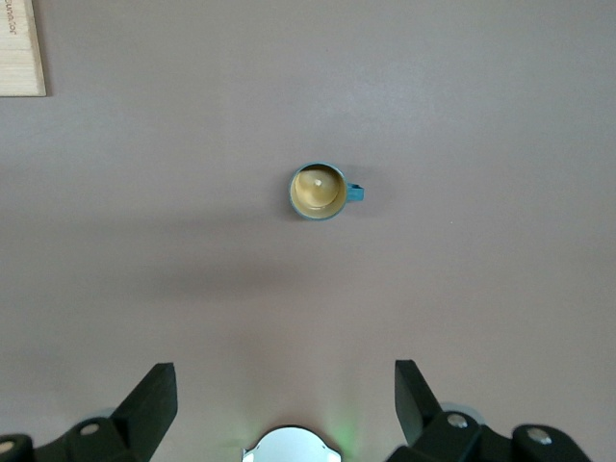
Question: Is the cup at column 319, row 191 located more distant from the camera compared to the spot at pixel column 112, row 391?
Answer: Nope.

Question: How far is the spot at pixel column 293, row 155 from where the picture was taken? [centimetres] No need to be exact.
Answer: About 60 centimetres.

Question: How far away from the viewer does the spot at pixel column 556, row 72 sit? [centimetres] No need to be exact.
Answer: About 56 centimetres.

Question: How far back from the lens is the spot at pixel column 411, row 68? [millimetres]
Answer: About 566 millimetres.

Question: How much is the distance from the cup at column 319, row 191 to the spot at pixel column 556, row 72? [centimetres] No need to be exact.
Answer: About 41 centimetres.

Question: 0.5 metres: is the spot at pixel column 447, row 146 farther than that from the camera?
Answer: Yep.

